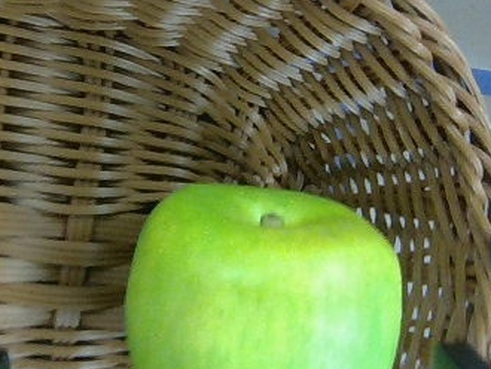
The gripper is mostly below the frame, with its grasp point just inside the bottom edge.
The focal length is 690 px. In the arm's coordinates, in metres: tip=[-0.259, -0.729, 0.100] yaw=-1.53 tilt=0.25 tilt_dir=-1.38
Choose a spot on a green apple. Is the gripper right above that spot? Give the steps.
Green apple: at (264, 299)
Spot straight below the gripper: (183, 318)
Offset right in the picture ≈ 0.019 m
Offset up in the picture ≈ 0.006 m
Picture right, in the arm's axes = (cos(yaw), sin(yaw)) = (cos(-1.53), sin(-1.53)) = (0.041, -0.999)
Picture up, in the arm's axes = (-sin(yaw), cos(yaw)) = (0.999, 0.041)
Move = offset right × picture right + offset up × picture up = 0.019 × (0.041, -0.999) + 0.006 × (0.999, 0.041) = (0.007, -0.019) m
Target = tip + move = (-0.259, -0.729) + (0.007, -0.019) = (-0.252, -0.748) m
Distance to move = √(0.007² + (-0.019)²) = 0.02025 m
Lined up (within 0.02 m)? 0.02025 ≥ 0.02, so no
